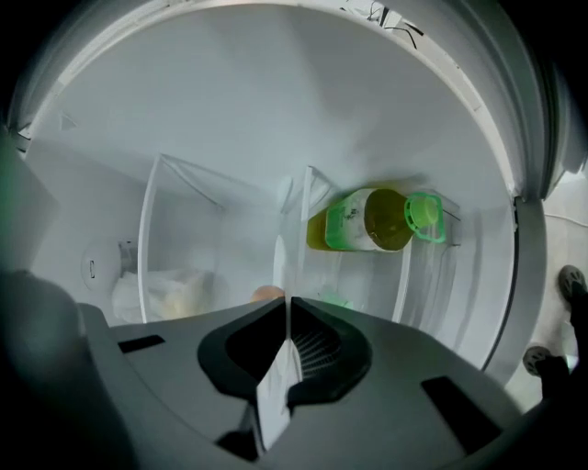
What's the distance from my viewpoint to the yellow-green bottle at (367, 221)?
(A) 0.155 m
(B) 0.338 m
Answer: A
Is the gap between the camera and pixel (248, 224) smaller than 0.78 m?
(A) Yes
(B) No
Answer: A
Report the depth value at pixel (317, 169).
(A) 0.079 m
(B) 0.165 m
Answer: B
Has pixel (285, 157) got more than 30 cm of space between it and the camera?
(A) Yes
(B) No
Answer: B
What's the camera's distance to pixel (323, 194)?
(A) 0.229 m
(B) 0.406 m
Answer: A
